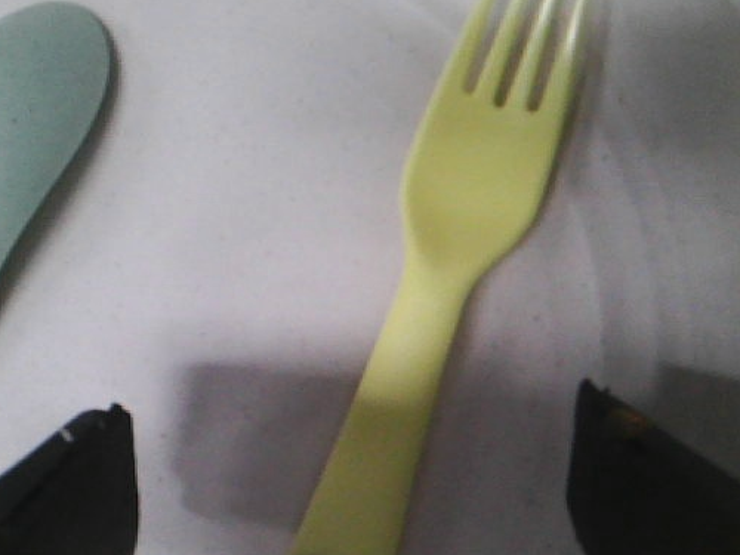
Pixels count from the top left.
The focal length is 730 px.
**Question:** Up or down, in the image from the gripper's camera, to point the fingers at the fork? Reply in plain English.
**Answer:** Should be up.

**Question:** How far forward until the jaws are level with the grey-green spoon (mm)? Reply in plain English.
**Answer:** 48 millimetres more.

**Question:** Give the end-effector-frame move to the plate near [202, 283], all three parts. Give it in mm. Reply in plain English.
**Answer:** 30 millimetres left, 14 millimetres up and 39 millimetres forward.

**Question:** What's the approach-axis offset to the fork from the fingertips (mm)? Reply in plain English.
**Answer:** Roughly 36 millimetres ahead of the tips.

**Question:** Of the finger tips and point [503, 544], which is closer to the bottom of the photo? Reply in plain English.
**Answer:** Point [503, 544] is closer to the bottom edge than the finger tips.

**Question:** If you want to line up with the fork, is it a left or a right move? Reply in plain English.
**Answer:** Easy: right.

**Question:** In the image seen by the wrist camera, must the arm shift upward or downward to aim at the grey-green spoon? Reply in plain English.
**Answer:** Head up to aim at the grey-green spoon.

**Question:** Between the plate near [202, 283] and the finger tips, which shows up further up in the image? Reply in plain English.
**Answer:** The plate near [202, 283] is further up in the image.

